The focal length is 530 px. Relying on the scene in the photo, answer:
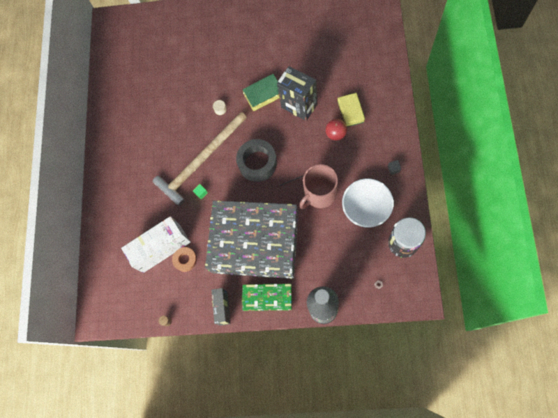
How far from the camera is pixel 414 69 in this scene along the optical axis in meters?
2.282

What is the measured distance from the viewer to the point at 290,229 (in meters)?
1.417

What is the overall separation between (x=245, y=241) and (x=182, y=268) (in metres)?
0.209

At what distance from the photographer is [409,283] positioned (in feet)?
4.713

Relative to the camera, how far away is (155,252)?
4.715ft

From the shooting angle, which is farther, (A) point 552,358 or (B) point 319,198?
(A) point 552,358

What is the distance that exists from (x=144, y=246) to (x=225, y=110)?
0.489m

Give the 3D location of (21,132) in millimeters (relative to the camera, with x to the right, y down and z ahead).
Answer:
(-1148, -343, 2376)

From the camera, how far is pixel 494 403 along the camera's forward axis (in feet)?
6.206

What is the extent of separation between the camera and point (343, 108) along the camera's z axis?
1.568 meters

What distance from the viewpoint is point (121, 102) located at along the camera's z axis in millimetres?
1674

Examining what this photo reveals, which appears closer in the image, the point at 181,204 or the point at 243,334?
the point at 181,204

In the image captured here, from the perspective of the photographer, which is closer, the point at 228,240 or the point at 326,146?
the point at 228,240

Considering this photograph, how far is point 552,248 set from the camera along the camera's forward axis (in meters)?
2.022

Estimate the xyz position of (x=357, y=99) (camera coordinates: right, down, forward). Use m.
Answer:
(0.231, -0.322, 1.572)

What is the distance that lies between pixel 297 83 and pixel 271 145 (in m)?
0.210

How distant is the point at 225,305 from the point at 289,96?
23.85 inches
